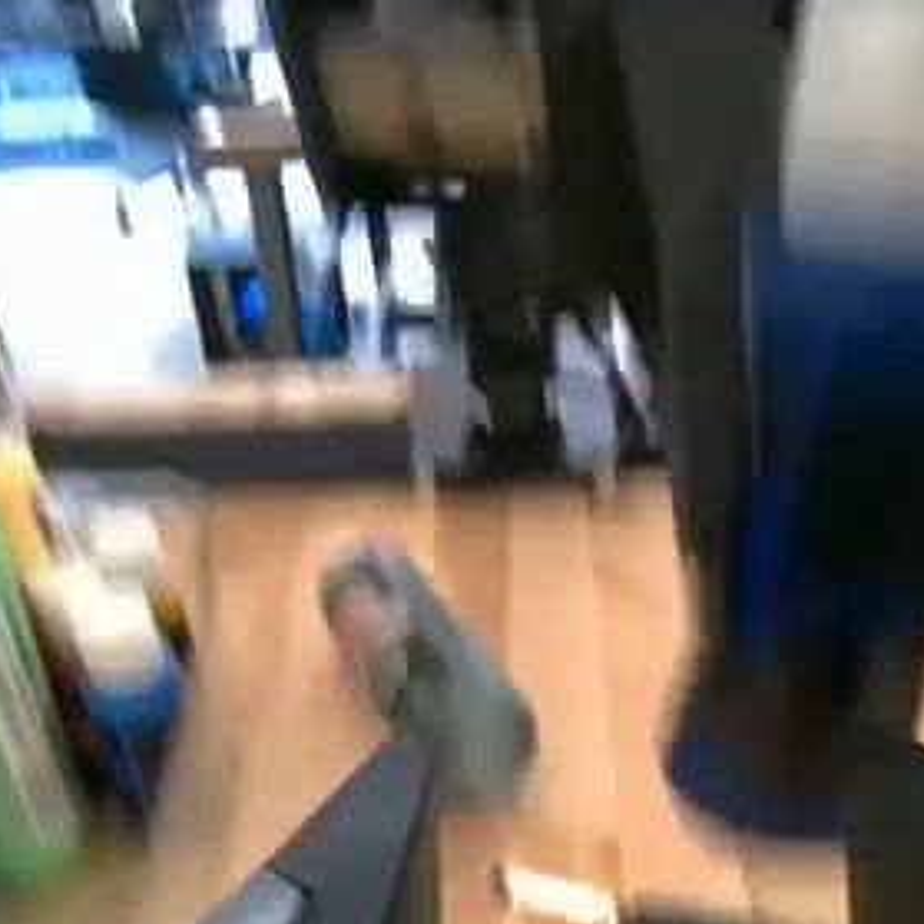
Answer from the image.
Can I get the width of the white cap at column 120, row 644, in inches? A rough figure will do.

1 in

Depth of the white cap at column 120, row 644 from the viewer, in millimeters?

360 mm

